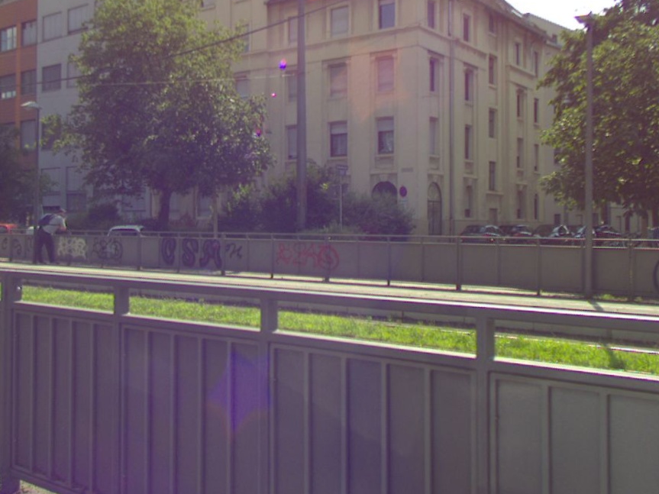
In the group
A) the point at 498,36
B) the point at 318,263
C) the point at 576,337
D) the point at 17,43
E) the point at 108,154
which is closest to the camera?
the point at 576,337

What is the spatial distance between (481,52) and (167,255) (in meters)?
36.0

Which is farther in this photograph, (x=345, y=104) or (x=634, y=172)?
(x=345, y=104)

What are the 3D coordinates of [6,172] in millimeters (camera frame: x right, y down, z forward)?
(-22744, -5084, 50999)

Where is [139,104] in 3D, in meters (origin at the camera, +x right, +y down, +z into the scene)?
(-8.51, -6.17, 33.03)

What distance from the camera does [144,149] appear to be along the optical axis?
97.1 ft

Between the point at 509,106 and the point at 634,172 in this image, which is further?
the point at 509,106

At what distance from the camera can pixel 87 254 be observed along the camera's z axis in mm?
20085

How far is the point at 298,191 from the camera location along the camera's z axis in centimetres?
3225

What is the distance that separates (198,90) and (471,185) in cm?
2517

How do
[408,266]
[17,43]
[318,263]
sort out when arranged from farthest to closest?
1. [17,43]
2. [318,263]
3. [408,266]

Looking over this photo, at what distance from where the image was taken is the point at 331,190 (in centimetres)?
3106

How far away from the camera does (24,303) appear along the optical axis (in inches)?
510

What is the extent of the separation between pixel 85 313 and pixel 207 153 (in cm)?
1644

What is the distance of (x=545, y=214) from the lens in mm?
61165

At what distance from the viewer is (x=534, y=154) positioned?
195ft

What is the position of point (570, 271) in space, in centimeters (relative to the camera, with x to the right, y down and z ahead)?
(391, 37, 1335)

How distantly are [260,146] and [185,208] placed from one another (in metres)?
22.6

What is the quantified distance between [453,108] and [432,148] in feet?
9.54

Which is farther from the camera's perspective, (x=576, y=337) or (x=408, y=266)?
(x=408, y=266)

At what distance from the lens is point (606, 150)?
19596mm

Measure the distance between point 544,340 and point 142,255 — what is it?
11.6 meters

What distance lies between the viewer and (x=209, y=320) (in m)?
11.6
